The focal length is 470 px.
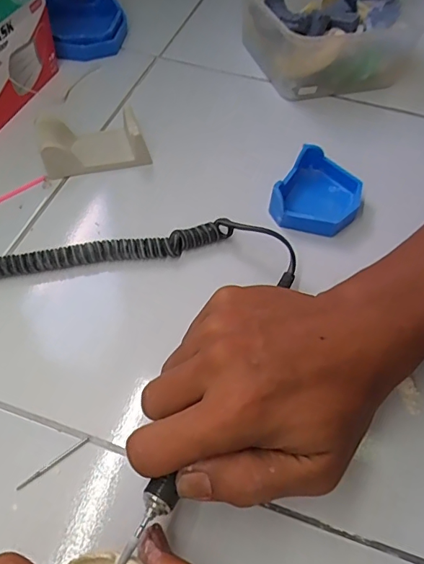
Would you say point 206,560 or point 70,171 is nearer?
point 206,560

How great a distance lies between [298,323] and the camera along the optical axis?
0.815ft

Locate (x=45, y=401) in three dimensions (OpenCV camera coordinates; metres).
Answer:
(-0.101, 0.073, 0.289)

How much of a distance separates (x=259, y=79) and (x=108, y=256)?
28.4cm

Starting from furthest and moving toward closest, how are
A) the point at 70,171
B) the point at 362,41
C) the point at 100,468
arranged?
the point at 362,41
the point at 70,171
the point at 100,468

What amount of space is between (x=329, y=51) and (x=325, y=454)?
0.368 meters

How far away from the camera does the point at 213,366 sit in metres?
0.227

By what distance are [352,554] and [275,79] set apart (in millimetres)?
413

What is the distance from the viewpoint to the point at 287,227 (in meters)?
0.377

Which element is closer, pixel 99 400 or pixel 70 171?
pixel 99 400

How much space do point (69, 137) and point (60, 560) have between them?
314mm

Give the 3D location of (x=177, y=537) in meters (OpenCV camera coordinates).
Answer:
(-0.018, 0.133, 0.254)

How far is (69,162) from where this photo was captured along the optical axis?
385mm

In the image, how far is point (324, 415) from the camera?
22.4 cm

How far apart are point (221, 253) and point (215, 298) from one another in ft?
0.327

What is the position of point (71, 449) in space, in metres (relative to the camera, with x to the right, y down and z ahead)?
(-0.081, 0.096, 0.274)

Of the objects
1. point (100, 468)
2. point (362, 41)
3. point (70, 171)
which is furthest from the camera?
point (362, 41)

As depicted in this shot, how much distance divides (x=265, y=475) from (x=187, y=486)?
0.037 meters

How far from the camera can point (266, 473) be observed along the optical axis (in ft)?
0.721

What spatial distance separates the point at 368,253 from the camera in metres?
0.381

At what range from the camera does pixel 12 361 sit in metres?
0.300

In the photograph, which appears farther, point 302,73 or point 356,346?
point 302,73

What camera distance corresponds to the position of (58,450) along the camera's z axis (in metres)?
0.273
